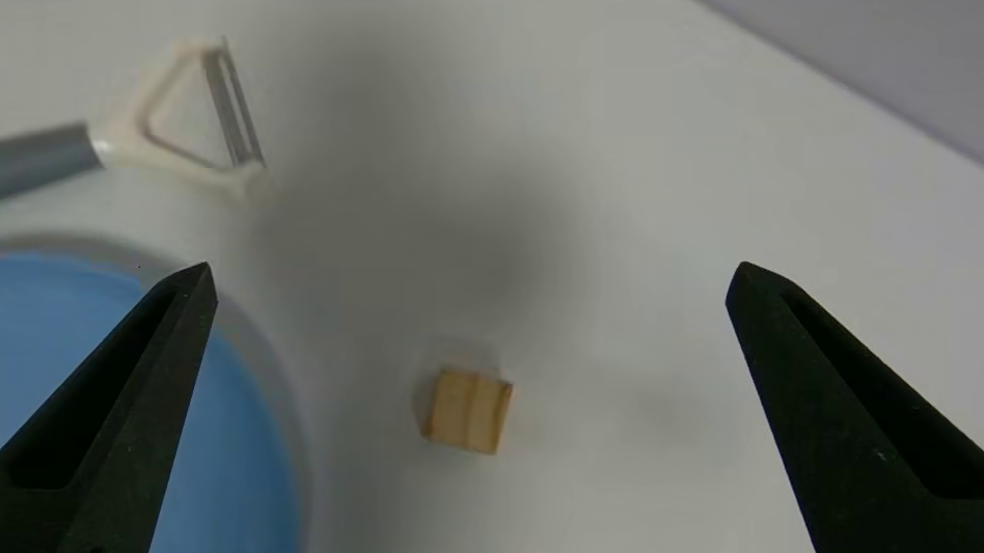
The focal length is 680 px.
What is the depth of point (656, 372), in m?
0.259
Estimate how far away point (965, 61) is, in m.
0.242
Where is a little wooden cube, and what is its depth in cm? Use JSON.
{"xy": [468, 411], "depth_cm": 22.8}
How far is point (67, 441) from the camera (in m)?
0.082
